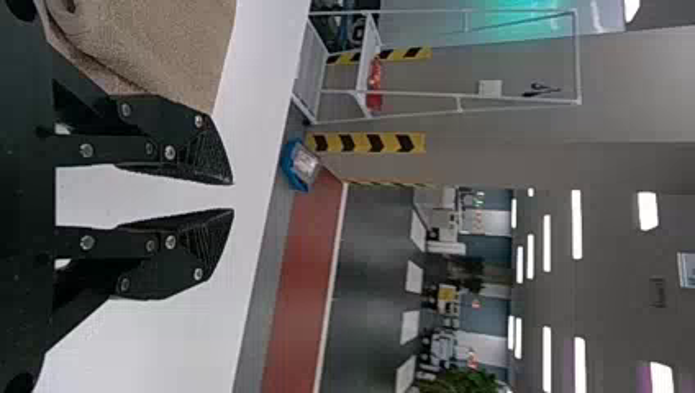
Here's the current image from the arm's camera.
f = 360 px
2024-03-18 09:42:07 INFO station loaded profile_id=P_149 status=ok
> Tell me the distance from the viewpoint to the towel seen at <164, 49>.
The towel seen at <164, 49> has a depth from the camera of 0.33 meters.
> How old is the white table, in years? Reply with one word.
Unknown
> Taking depth into account, what's the distance between the towel seen at <164, 49> and the spot at <286, 58>?
A straight line from the towel seen at <164, 49> to the spot at <286, 58> would be 0.28 meters long.
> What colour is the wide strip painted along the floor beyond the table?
Dull red
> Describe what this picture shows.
A sideways view past a black two-fingered gripper over a white table with a piece of brown fabric, with a large indoor workspace and rows of ceiling lights in the background.
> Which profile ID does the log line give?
P_149
> what is distance of the spot at <376, 121> to the camera
The depth of the spot at <376, 121> is 2.24 meters.
> Find the distance between the spot at <376, 121> and the spot at <423, 262>.
Measured point to point, the spot at <376, 121> and the spot at <423, 262> are 6.46 meters apart.
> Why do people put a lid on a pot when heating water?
A lid keeps the heat in, so the water boils sooner.
